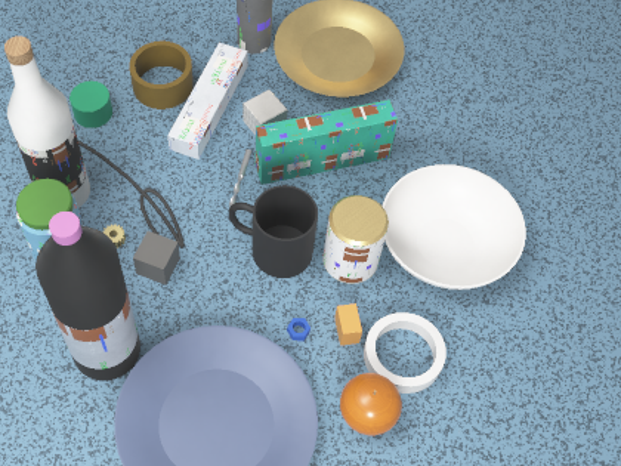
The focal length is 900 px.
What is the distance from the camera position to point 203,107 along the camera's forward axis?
4.237 feet

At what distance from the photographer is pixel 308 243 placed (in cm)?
114.6

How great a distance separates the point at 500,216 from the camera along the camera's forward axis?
4.062 ft

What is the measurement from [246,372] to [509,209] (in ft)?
1.36

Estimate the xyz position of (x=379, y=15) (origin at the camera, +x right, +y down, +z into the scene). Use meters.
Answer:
(0.107, -0.342, 1.422)

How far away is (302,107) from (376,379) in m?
0.46

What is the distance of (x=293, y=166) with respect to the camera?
4.116ft

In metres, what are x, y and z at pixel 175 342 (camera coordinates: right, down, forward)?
(-0.171, 0.138, 1.122)

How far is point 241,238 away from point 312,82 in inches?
11.29

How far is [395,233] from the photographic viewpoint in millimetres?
1225

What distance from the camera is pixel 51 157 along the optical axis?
3.658 feet

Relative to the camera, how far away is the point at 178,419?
1.09m

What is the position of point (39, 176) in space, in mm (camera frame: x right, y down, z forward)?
(-357, -74, 1152)

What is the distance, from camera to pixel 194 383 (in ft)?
3.65

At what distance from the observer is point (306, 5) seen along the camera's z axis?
1423mm
